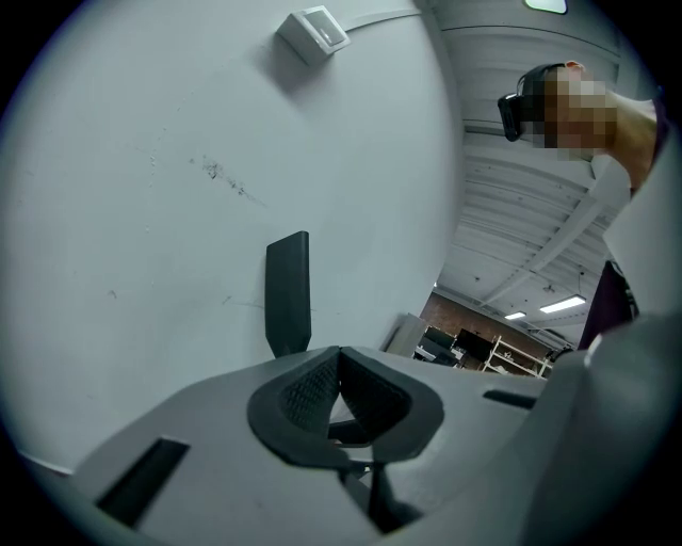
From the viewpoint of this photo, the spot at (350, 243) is 38.1 cm away.
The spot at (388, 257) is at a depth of 56.1 cm.
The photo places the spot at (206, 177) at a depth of 14.2 cm.
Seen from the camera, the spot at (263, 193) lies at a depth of 20.3 cm.
